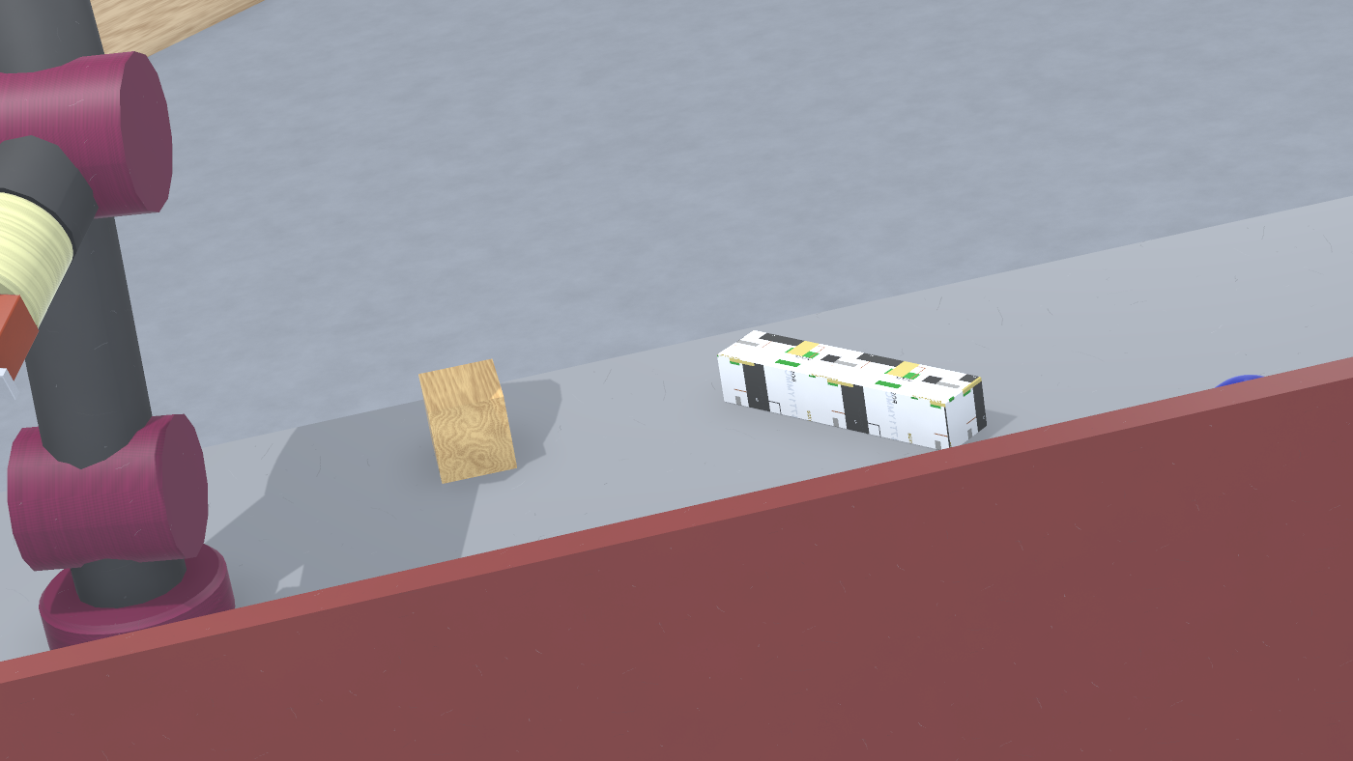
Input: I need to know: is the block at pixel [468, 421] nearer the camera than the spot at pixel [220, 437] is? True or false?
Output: true
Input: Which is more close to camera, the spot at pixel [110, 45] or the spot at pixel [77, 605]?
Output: the spot at pixel [77, 605]
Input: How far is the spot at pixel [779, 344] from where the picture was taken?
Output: 7.3 feet
